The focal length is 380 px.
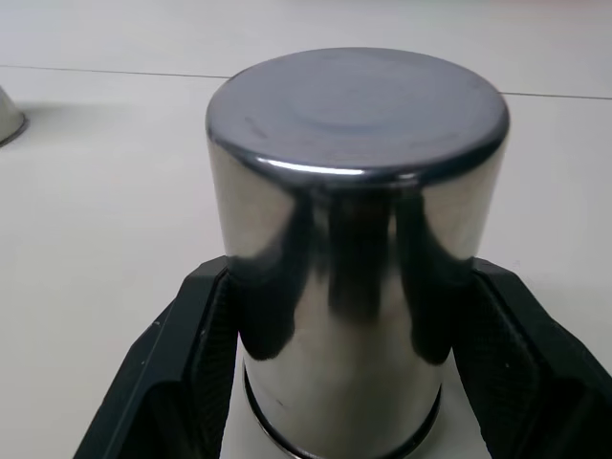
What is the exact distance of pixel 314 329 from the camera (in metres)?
0.07

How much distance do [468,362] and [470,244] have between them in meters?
0.03

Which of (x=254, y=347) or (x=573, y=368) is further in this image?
(x=254, y=347)

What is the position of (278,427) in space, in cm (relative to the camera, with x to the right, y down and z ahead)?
(-0.5, 4.7, 8.9)

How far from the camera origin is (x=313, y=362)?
7.3 centimetres

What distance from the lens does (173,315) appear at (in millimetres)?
66

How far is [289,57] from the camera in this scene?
84mm

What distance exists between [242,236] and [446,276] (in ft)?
0.12

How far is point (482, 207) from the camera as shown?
0.07 metres

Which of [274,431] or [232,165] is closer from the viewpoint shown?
[232,165]

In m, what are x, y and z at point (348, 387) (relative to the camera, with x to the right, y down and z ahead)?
(0.009, 0.031, 0.074)

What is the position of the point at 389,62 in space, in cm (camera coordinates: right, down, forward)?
(1.9, -3.6, 8.2)

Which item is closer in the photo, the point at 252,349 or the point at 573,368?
the point at 573,368

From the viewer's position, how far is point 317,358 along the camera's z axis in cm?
7.2

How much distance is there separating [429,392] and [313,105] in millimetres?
69

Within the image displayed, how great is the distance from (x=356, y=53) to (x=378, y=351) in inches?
2.55

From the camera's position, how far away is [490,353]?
0.07 metres

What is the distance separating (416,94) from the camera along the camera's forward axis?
72mm

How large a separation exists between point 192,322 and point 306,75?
54 mm

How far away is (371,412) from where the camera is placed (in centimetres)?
7.8
